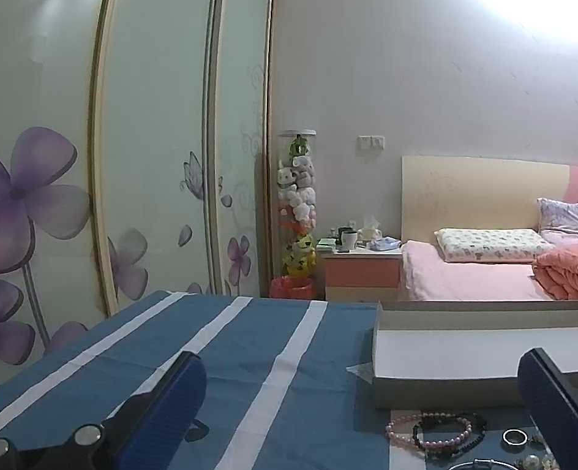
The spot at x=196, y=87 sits 4.9 feet from the camera.
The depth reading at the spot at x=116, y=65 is 3.2 feet.
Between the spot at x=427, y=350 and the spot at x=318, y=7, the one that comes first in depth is the spot at x=427, y=350.
